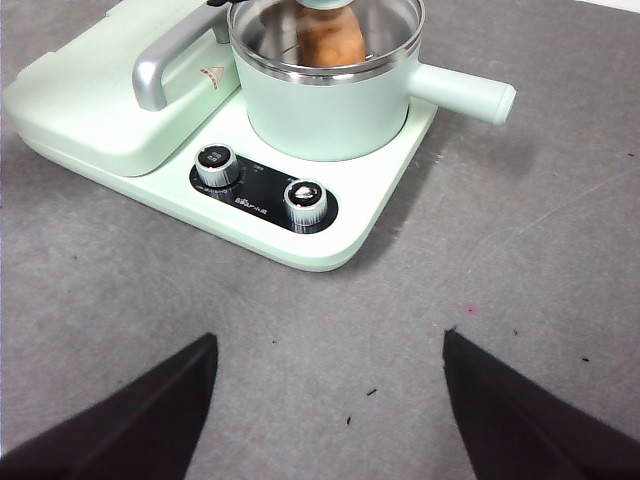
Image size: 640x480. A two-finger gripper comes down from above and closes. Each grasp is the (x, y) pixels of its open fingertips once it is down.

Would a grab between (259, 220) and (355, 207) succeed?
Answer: Yes

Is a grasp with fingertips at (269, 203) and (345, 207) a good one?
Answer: Yes

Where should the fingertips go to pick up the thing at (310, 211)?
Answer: [[272, 208], [340, 203]]

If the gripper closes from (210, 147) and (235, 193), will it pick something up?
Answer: Yes

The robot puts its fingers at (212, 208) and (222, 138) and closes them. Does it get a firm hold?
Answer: No

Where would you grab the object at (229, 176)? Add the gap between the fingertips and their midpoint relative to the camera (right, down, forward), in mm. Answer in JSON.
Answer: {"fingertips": [[188, 164], [250, 177]], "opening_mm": 56, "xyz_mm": [-92, -57, 381]}

